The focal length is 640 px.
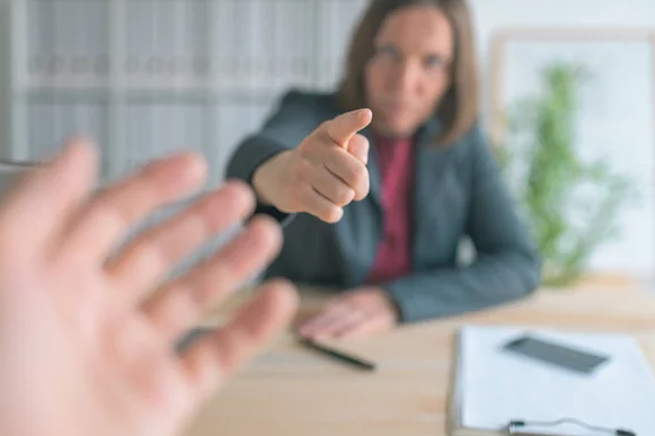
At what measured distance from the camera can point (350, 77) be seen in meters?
1.30

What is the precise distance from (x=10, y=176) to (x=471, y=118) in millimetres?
1093

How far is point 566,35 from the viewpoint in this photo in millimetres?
2416

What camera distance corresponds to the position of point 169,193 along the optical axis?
0.34 metres

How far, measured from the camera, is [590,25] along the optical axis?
242 cm

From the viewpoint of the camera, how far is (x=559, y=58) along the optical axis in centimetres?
243

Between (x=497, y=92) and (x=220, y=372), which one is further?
(x=497, y=92)

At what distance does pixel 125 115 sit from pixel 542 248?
157 cm

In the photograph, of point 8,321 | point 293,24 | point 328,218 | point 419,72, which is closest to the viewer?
point 8,321

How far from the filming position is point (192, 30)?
2.29 metres

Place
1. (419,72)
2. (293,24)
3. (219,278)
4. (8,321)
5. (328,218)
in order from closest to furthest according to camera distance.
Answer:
(8,321) → (219,278) → (328,218) → (419,72) → (293,24)

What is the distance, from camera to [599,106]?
7.94 ft

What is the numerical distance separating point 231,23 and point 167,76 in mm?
303

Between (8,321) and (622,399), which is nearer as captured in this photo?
(8,321)

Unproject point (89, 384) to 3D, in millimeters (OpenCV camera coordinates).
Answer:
(-120, 84, 321)

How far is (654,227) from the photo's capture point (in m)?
2.41

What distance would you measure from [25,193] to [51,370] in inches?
3.3

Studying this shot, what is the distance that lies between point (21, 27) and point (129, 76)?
0.41 m

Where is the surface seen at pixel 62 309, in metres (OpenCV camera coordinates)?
(-0.13, 0.04, 0.31)

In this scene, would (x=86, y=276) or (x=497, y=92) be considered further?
(x=497, y=92)

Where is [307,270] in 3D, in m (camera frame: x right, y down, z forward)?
(-0.04, 0.11, 1.29)

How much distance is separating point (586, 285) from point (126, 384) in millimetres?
2162

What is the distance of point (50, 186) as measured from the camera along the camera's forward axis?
298mm
